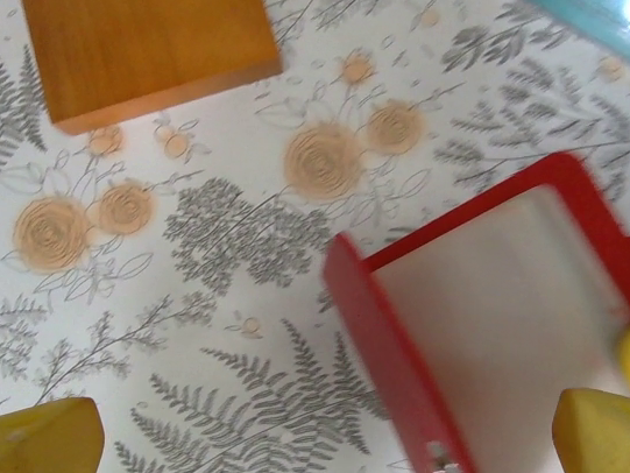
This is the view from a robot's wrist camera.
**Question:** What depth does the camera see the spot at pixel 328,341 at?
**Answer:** 22.7 cm

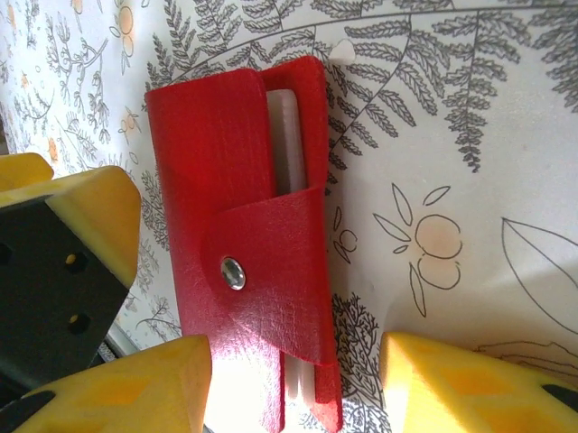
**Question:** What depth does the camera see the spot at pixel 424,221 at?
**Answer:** 8.0 cm

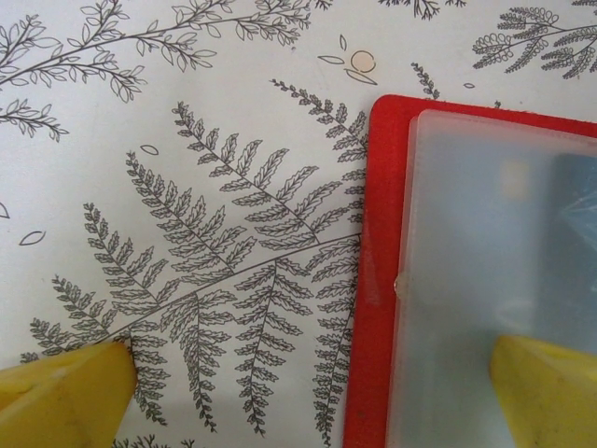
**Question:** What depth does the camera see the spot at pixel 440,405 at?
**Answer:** 9.7 cm

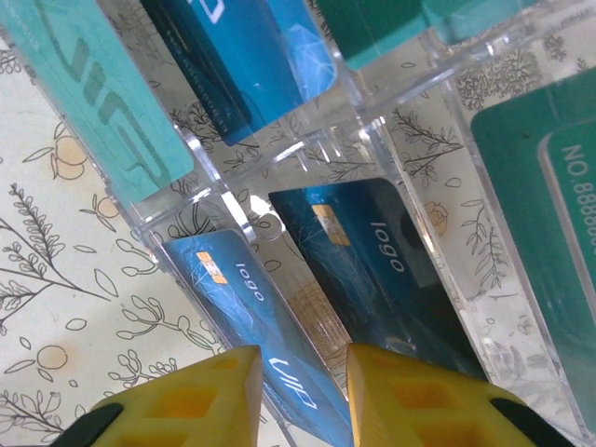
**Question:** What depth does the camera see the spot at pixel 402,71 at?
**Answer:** 13.0 cm

